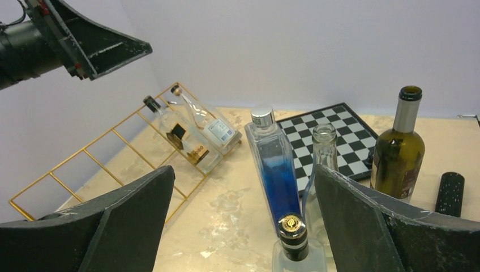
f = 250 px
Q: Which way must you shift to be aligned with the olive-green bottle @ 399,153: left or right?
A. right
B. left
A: A
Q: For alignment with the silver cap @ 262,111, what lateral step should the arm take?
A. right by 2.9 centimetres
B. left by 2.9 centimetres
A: A
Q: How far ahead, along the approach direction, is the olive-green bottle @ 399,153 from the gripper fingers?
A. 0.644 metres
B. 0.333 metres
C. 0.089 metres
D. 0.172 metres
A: D
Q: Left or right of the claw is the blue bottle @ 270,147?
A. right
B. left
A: A
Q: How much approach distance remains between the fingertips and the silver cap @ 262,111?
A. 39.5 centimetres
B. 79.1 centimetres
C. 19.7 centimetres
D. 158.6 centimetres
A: C
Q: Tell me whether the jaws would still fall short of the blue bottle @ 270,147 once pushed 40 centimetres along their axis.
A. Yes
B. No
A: B
